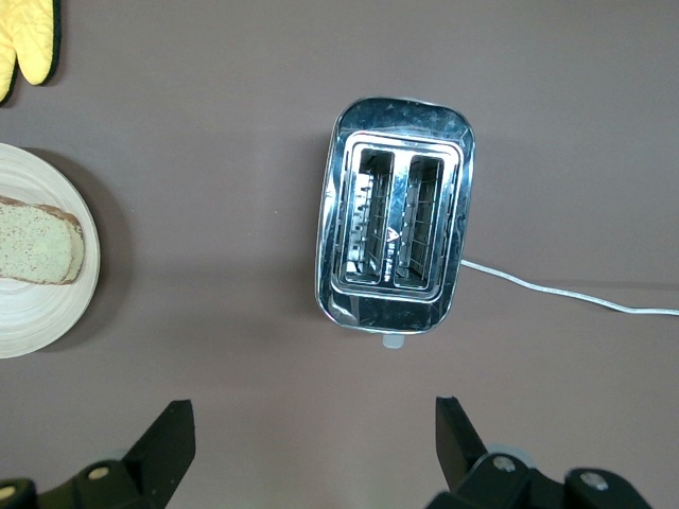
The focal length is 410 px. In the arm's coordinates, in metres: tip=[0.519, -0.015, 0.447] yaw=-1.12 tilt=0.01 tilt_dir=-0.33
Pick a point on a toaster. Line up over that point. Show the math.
Toaster: pixel (397, 186)
Spot straight below the gripper: (327, 284)
Gap right in the picture ~ 0.074 m
Gap up in the picture ~ 0.102 m
Picture right, in the arm's axes = (cos(yaw), sin(yaw)) = (cos(-1.12), sin(-1.12)) = (0.436, -0.900)
Picture up, in the arm's axes = (-sin(yaw), cos(yaw)) = (0.900, 0.436)
Move = gap right * picture right + gap up * picture up = 0.074 * (0.436, -0.900) + 0.102 * (0.900, 0.436) = (0.124, -0.022) m
Goal = tip + move = (0.519, -0.015) + (0.124, -0.022) = (0.643, -0.037) m
Distance to move = sqrt(0.124**2 + (-0.022)**2) = 0.126 m
Already lined up (within 0.02 m)? 0.126 >= 0.02, so no
